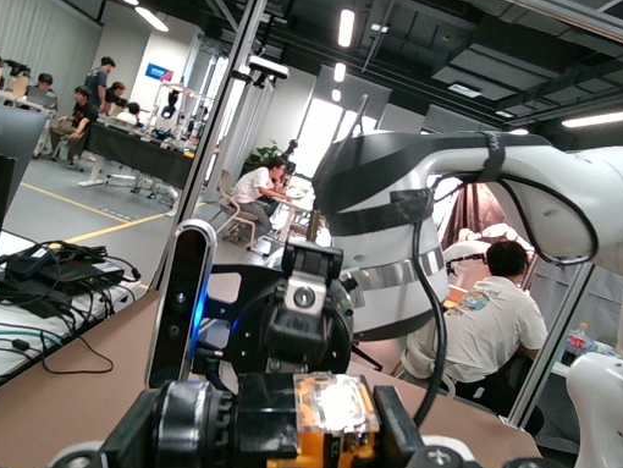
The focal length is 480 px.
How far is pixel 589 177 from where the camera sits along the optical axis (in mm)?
462

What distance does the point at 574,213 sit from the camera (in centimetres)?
46.0

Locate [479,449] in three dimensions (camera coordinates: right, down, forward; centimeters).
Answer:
(43.4, 55.6, 123.5)

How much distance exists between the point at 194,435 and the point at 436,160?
1.170ft

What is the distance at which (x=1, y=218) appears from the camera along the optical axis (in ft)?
3.217

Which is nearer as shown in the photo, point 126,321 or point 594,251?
point 594,251

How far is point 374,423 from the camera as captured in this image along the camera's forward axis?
132mm

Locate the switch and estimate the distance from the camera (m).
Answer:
[335, 438], 0.124 m

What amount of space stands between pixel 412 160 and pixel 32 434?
2.303 feet

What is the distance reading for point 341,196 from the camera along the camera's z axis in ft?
1.386

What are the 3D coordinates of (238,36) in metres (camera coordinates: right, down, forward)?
(-0.206, -0.561, 1.323)

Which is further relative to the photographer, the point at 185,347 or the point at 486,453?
the point at 486,453

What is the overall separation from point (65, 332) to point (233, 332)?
876 millimetres

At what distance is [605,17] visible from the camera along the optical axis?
136.2 centimetres

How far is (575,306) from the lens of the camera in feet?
4.790

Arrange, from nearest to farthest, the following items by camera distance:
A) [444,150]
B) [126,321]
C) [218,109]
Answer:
[444,150]
[126,321]
[218,109]

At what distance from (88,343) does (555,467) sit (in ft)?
3.538

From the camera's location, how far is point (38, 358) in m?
0.892
